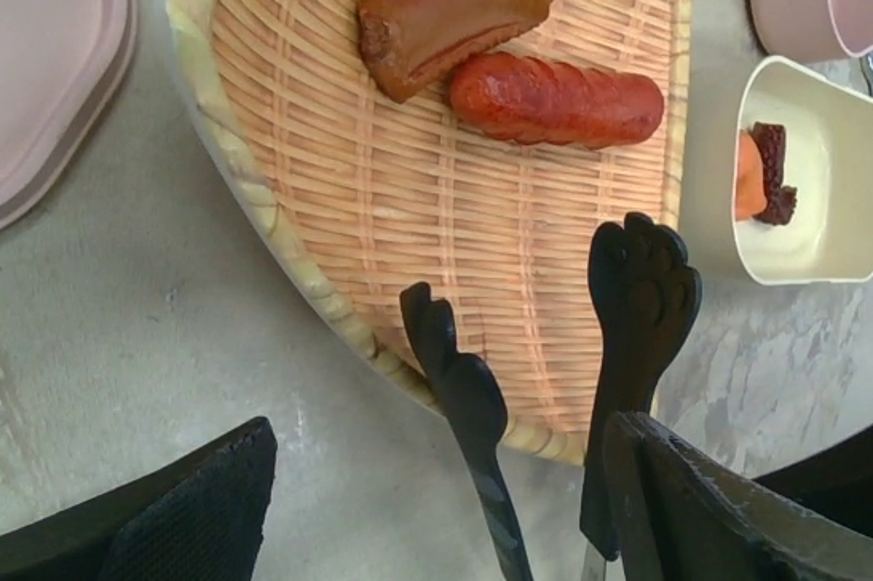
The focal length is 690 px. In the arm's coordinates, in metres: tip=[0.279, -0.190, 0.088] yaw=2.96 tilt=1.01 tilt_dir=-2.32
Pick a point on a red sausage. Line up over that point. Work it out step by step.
Red sausage: pixel (535, 101)
Going straight down, the gripper lands at: (289, 379)
Offset right in the image ~ 0.066 m
Offset up in the image ~ 0.088 m
Image right, in the arm's axes = (cos(yaw), sin(yaw)) = (cos(2.96), sin(2.96)) = (-0.984, 0.181)
Image up, in the arm's axes = (-sin(yaw), cos(yaw)) = (-0.181, -0.984)
Move = offset right * image right + offset up * image up = 0.066 * (-0.984, 0.181) + 0.088 * (-0.181, -0.984) = (-0.081, -0.075) m
Target = tip + move = (0.279, -0.190) + (-0.081, -0.075) = (0.198, -0.265) m
Length of the move = sqrt((-0.081)**2 + (-0.075)**2) = 0.110 m
Lined up before moving (within 0.02 m)? 0.110 >= 0.02, so no
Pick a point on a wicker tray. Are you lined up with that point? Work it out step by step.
Wicker tray: pixel (395, 201)
Going straight down, the gripper lands at: (289, 379)
Offset right in the image ~ 0.028 m
Offset up in the image ~ 0.055 m
Image right, in the arm's axes = (cos(yaw), sin(yaw)) = (cos(2.96), sin(2.96)) = (-0.984, 0.181)
Image up, in the arm's axes = (-sin(yaw), cos(yaw)) = (-0.181, -0.984)
Move = offset right * image right + offset up * image up = 0.028 * (-0.984, 0.181) + 0.055 * (-0.181, -0.984) = (-0.038, -0.049) m
Target = tip + move = (0.279, -0.190) + (-0.038, -0.049) = (0.241, -0.239) m
Length of the move = sqrt((-0.038)**2 + (-0.049)**2) = 0.062 m
Lined up (within 0.02 m)? 0.062 >= 0.02, so no
